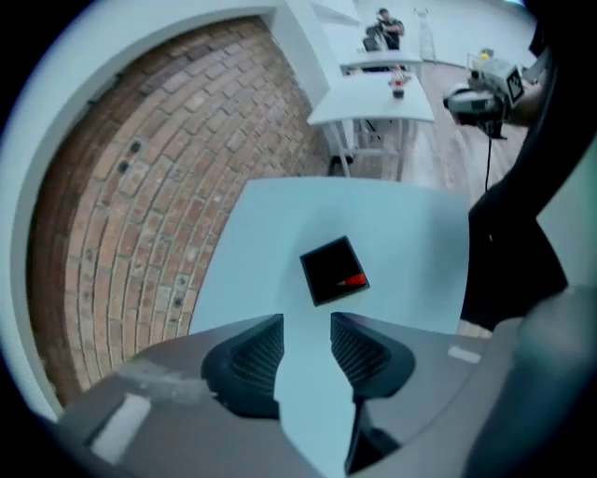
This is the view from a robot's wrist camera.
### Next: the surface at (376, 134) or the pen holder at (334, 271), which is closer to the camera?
pen holder at (334, 271)

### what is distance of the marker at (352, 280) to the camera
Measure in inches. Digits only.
10.6

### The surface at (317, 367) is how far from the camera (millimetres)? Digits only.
239

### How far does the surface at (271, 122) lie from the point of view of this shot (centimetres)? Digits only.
58.6

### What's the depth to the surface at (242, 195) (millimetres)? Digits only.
547

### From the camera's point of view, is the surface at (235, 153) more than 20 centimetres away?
yes

